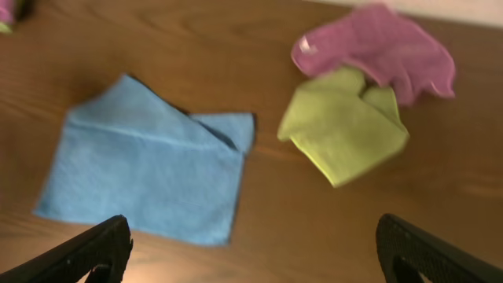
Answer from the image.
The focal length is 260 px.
- Left/right offset of the cloth near 147,166 with respect to the end effector? Round it. Don't use digits.
- seventeen centimetres left
- What distance separates the cloth near 147,166 from the camera? Round it. Don't use digits.
- forty-two centimetres
